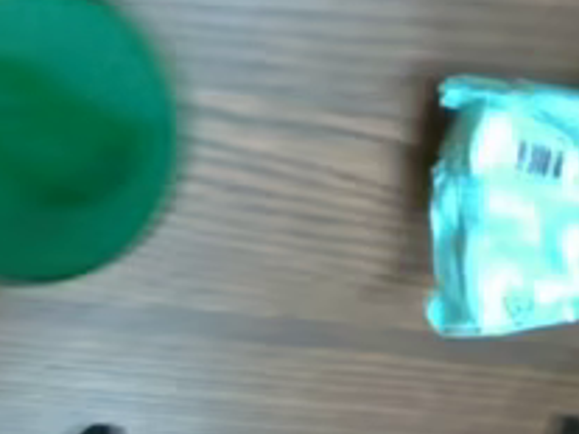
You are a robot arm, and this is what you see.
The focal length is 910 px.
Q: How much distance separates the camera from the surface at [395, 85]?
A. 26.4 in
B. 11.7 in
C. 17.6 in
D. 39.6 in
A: B.
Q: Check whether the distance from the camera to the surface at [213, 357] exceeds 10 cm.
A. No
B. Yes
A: B.
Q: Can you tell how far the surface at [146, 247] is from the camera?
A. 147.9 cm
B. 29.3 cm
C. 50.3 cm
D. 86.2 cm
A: B.
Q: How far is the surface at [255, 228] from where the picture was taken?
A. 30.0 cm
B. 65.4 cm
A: A.
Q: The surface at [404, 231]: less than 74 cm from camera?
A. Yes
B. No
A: A.
